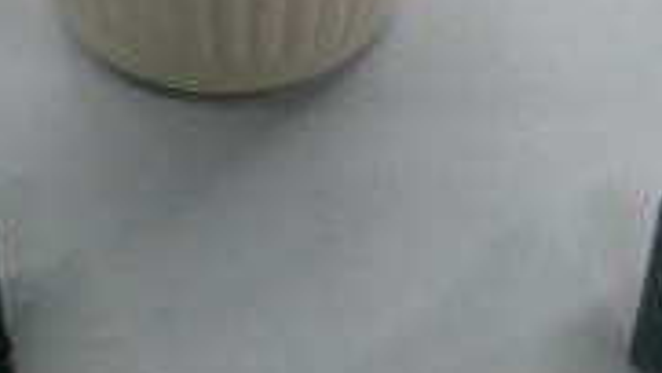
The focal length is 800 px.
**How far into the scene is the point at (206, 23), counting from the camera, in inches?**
Maybe 4.2 in.

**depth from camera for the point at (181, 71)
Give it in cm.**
It's 11.4 cm away.

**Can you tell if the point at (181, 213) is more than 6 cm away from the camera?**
Yes

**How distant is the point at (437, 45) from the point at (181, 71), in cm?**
Roughly 4.1 cm in a straight line.

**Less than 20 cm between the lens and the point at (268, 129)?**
Yes

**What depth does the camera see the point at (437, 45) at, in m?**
The depth is 0.128 m.

